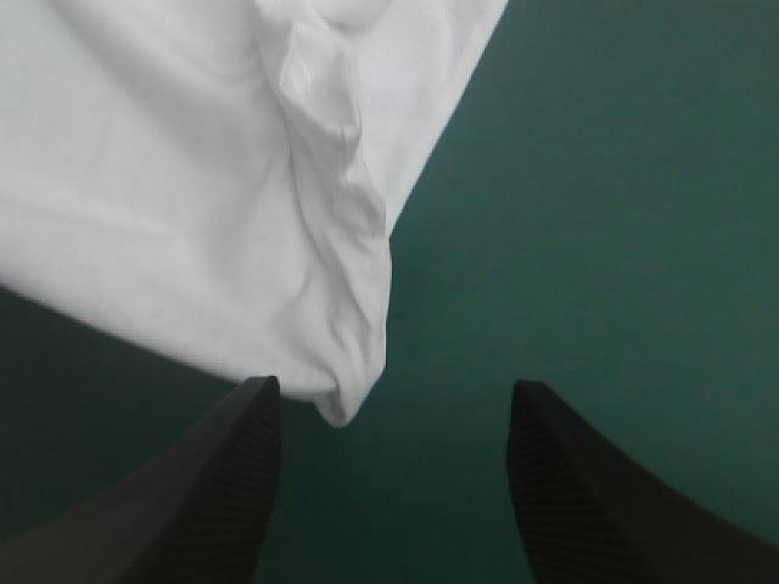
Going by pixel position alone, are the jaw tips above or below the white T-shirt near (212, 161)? below
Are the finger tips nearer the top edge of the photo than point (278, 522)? yes
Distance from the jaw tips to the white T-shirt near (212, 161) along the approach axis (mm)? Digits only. 134
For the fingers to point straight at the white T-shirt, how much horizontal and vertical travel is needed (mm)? 71 to the left, then 27 up
